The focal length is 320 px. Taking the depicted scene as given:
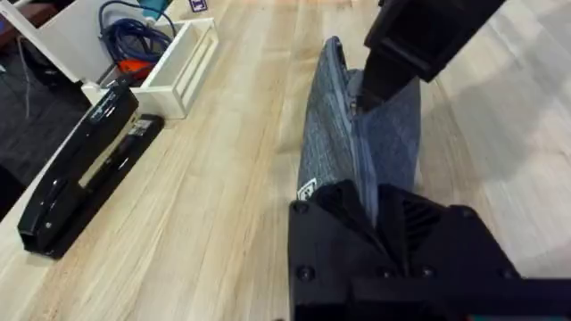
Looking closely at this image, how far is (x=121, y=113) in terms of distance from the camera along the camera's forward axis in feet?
1.105

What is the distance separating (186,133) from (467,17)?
1.019 ft

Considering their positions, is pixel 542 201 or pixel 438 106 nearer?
pixel 542 201

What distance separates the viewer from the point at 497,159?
0.952 feet

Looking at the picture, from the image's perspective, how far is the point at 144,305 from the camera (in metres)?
0.246

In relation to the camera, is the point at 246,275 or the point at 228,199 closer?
the point at 246,275

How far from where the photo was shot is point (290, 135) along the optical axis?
13.78 inches

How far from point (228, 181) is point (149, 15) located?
33.7 cm

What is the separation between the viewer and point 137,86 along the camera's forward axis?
408 millimetres

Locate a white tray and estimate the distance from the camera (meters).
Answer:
[174, 66], 0.431 meters

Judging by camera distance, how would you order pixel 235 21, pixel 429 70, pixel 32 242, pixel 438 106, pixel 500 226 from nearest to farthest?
1. pixel 429 70
2. pixel 500 226
3. pixel 32 242
4. pixel 438 106
5. pixel 235 21

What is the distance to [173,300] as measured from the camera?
0.807 feet

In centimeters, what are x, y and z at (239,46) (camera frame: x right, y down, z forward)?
(-6.7, -18.0, 49.9)

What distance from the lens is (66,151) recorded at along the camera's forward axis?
30.1cm

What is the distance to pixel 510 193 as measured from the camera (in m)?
0.265

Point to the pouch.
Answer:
(351, 142)

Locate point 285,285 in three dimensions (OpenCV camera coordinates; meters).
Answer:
(0.002, 0.090, 0.241)

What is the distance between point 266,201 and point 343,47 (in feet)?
0.892

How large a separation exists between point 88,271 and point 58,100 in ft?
7.143

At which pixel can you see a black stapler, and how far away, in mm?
(80,169), 304 mm
